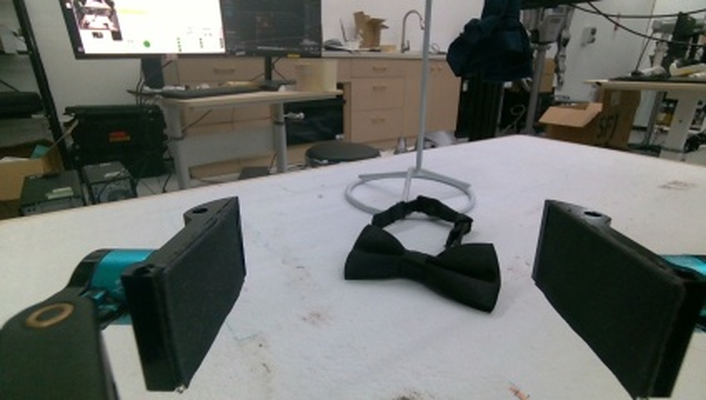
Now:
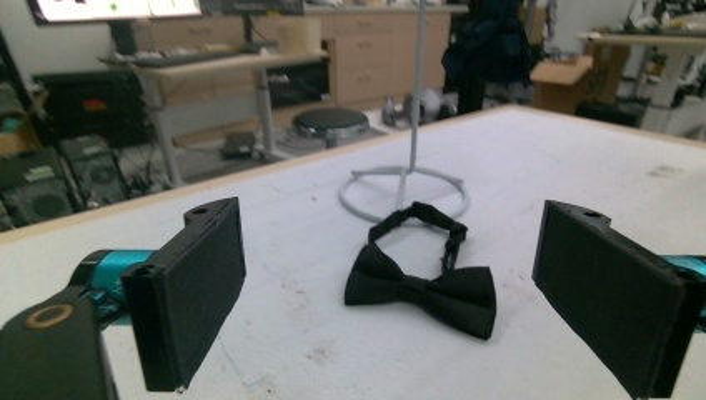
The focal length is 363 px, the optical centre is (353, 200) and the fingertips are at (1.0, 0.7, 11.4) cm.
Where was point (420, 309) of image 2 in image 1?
[422, 285]
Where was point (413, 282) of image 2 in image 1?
[415, 256]
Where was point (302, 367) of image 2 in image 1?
[296, 327]
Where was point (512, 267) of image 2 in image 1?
[518, 255]
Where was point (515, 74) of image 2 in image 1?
[518, 70]
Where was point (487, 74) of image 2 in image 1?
[491, 70]
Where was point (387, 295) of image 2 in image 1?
[387, 270]
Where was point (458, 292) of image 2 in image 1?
[461, 266]
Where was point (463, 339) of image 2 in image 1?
[465, 311]
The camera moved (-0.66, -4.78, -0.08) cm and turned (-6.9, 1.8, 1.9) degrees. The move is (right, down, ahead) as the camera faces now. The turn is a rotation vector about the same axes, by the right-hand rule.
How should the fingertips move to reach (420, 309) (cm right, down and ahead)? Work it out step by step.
Same point in image 1: (422, 285)
Lens distortion: small
Corrected for the turn = (422, 285) rotated by (6.9, -1.8, -1.9) degrees = (411, 238)
Parallax in y = 238 - 309 = -71 px
Pixels from centre = 238 - 200 = 38 px
Depth = (focal length * move down - pixels from centre * move ahead) / parallax = (363 * (-4.78) - 38 * (-0.08)) / (-71) = (-1735.14 - (-3.04)) / (-71) = -1732.1 / (-71) = 24.4 cm
Right of the camera = (x - centre x) * depth / focal length = (420 - 353) * 24.4 / 363 = 4.5 cm
Down from the camera = (y - centre y) * depth / focal length = (309 - 200) * 24.4 / 363 = 7.3 cm
Offset = (right, down, depth) - fingertips = (4.5, 7.3, 24.4) - (1.0, 0.7, 11.4) = (3.5, 6.6, 13.0) cm
Would closing now pinch that exact spot? no
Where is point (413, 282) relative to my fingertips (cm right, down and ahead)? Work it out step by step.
Same point in image 1: (415, 256)
Lens distortion: small
Corrected for the turn = (415, 256) rotated by (6.9, -1.8, -1.9) degrees = (404, 210)
Parallax in y = 210 - 282 = -72 px
Pixels from centre = 210 - 200 = 10 px
Depth = (focal length * move down - pixels from centre * move ahead) / parallax = (363 * (-4.78) - 10 * (-0.08)) / (-72) = (-1735.14 - (-0.8)) / (-72) = -1734.34 / (-72) = 24.1 cm
Right of the camera = (x - centre x) * depth / focal length = (413 - 353) * 24.1 / 363 = 4.0 cm
Down from the camera = (y - centre y) * depth / focal length = (282 - 200) * 24.1 / 363 = 5.4 cm
Offset = (right, down, depth) - fingertips = (4.0, 5.4, 24.1) - (1.0, 0.7, 11.4) = (3.0, 4.7, 12.7) cm
Would closing now pinch that exact spot? no
